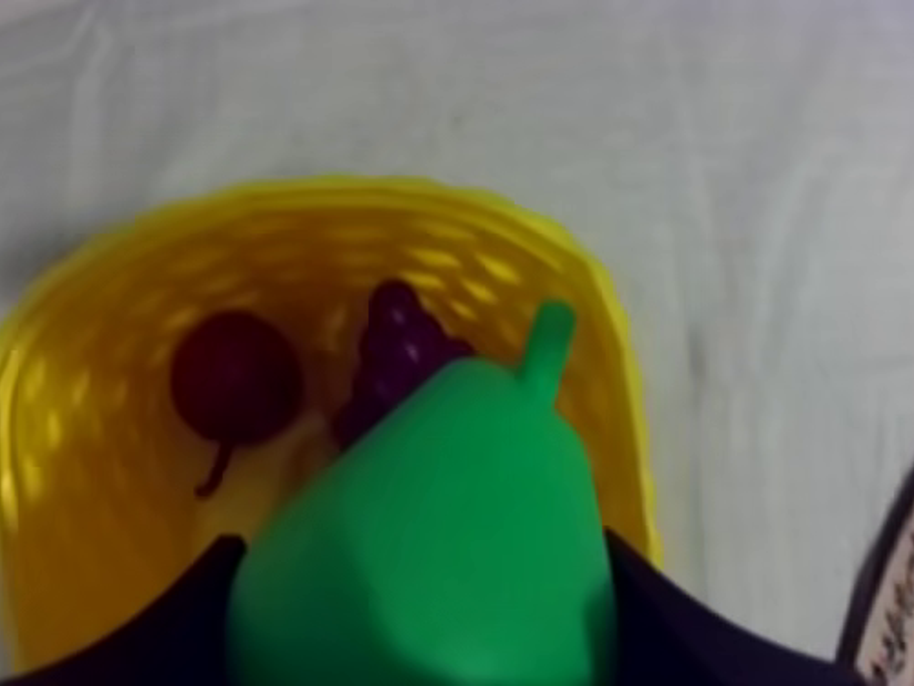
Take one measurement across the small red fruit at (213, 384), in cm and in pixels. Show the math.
Actual span ≈ 5.1 cm
Opposite edges: (179, 345), (263, 441)
Apparent span = √((263 - 179)² + (441 - 345)²) = 128 px
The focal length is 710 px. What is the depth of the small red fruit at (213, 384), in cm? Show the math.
Depth = focal length × actual span / apparent span = 710 × 5.1 / 128 = 28.3 cm
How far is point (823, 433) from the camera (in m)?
0.296
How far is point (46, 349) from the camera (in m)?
0.219
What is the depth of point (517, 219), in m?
0.221
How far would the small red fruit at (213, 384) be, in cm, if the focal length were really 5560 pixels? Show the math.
Depth = focal length × actual span / apparent span = 5560 × 5.1 / 128 = 221.5 cm
